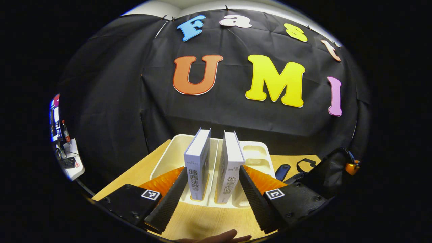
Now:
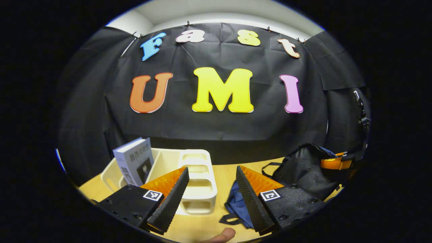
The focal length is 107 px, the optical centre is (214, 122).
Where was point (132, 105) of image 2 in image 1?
[175, 86]
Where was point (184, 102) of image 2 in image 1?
[237, 87]
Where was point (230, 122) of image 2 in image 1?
[281, 114]
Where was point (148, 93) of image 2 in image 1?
[195, 75]
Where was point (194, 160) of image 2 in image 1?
[256, 152]
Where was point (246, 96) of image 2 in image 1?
[298, 90]
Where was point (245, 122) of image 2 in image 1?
[294, 116]
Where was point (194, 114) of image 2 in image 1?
[246, 101]
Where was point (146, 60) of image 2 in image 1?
[188, 40]
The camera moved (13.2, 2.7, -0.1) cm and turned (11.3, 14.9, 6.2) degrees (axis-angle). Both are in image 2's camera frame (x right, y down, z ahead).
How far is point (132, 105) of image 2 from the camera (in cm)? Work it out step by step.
Same point in image 1: (175, 86)
Lens distortion: too large to triangulate
Depth ~ 52.6 cm
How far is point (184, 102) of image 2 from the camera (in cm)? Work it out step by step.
Same point in image 1: (237, 87)
Lens distortion: too large to triangulate
Depth ~ 57.4 cm
